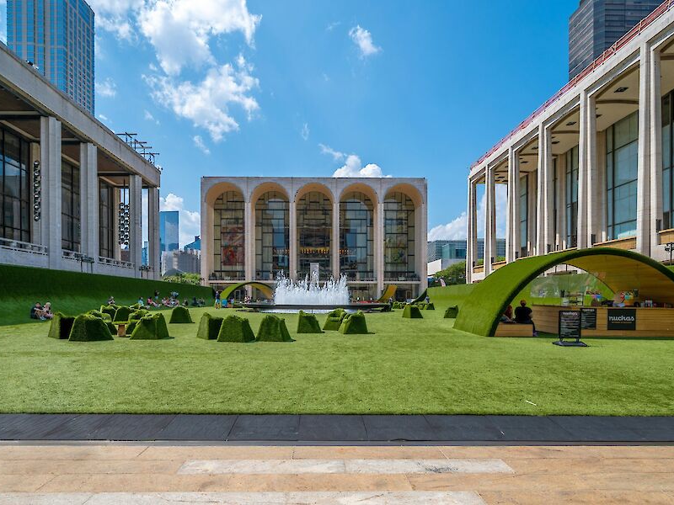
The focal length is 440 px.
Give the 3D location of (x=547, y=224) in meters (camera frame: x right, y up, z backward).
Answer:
(19.88, 2.66, -39.90)

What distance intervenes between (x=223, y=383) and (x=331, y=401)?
2.28 metres

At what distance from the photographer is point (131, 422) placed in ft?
18.5

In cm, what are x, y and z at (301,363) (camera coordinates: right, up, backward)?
(-77, -246, -978)

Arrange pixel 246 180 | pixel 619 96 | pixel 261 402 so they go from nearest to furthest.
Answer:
1. pixel 261 402
2. pixel 619 96
3. pixel 246 180

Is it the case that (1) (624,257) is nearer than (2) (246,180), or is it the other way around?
(1) (624,257)

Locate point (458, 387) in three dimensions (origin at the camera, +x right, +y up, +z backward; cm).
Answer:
(207, -229, -727)

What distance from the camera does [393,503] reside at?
11.3 feet

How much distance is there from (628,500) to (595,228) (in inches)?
1382

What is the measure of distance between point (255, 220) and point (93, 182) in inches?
1432

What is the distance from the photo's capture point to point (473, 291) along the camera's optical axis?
62.9 ft

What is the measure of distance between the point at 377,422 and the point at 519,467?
1.86 meters

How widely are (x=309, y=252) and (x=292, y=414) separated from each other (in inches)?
2863

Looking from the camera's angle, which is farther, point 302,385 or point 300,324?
point 300,324

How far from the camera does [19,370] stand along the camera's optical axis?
916cm

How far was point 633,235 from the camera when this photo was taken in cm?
3371

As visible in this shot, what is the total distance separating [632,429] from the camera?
5090 mm

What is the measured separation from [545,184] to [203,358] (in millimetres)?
38185

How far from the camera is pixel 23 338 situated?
50.1 feet

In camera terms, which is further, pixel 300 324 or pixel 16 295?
pixel 16 295

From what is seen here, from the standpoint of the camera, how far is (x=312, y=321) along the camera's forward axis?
56.1ft

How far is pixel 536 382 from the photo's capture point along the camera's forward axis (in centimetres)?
762

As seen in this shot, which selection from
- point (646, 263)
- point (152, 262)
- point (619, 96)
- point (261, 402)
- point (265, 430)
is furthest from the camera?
point (152, 262)
